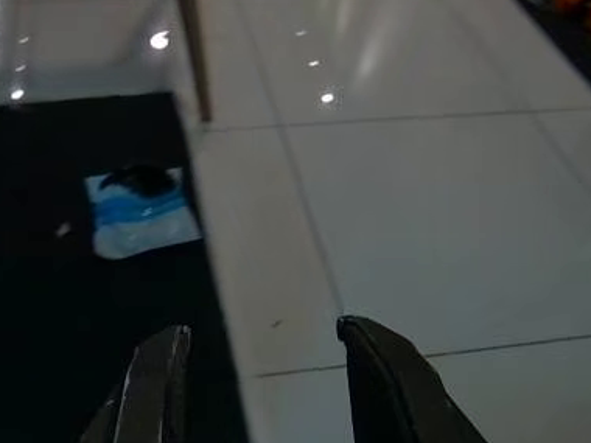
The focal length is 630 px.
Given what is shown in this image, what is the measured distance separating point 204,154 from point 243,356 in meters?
0.423

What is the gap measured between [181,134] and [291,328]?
1.502 ft

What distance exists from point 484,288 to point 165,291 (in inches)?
18.99

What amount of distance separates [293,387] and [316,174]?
42.6 centimetres

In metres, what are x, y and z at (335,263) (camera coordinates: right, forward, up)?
(0.060, 1.003, -0.066)

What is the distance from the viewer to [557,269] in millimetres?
1043

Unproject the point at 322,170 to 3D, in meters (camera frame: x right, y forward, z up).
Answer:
(0.046, 1.150, 0.090)

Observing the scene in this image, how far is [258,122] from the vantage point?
1.226 metres

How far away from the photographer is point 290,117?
1.243m

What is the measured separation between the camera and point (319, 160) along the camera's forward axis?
1.165m

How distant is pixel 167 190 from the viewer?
1.054 metres

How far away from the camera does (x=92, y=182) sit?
1047mm

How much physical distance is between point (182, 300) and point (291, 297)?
6.41 inches

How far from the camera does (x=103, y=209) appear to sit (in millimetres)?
1005

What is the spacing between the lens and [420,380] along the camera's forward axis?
88mm

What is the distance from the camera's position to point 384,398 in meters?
0.085

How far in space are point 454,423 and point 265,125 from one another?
1.160m

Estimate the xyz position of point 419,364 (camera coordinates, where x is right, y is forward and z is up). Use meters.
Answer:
(0.017, 0.092, -0.020)
